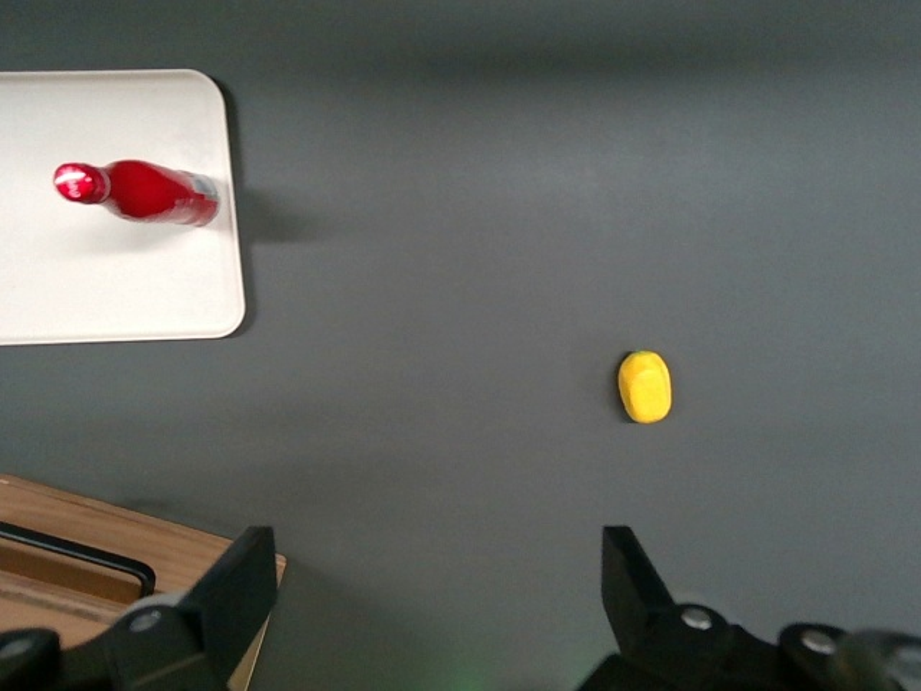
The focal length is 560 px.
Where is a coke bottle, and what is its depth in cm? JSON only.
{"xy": [138, 190], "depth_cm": 43.6}
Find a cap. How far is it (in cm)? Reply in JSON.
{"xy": [84, 183], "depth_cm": 39.1}
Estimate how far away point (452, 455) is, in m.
0.63
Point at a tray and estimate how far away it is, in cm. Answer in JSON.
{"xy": [88, 274], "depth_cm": 57.8}
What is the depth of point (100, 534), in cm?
58.2
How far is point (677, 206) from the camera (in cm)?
58.7
